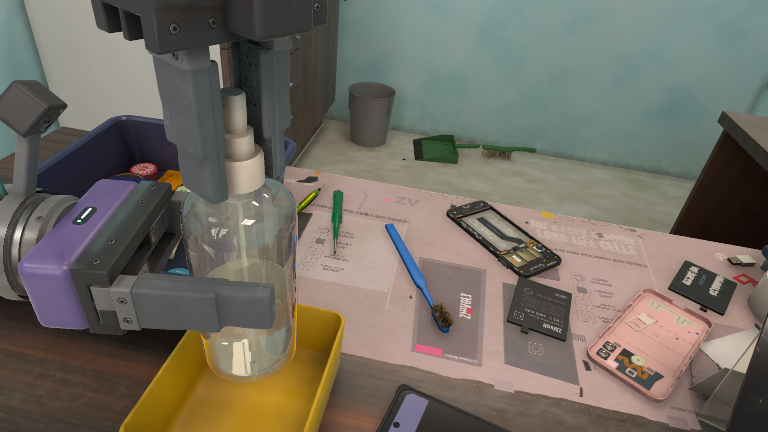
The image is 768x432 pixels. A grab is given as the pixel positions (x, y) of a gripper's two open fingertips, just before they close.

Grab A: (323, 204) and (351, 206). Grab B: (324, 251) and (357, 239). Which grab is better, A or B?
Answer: A

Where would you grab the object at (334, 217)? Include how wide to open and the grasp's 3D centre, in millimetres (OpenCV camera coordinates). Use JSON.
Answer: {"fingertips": [[323, 219], [349, 221]], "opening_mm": 34, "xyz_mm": [-62, 6, 641]}

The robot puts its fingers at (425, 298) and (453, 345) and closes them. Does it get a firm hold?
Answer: Yes

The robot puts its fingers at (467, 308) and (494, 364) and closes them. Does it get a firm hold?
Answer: No

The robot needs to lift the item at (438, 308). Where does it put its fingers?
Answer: [[424, 323], [458, 317]]

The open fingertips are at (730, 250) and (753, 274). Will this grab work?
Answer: Yes

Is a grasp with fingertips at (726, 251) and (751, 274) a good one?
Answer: Yes

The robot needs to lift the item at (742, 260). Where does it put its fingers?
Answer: [[730, 254], [750, 271]]

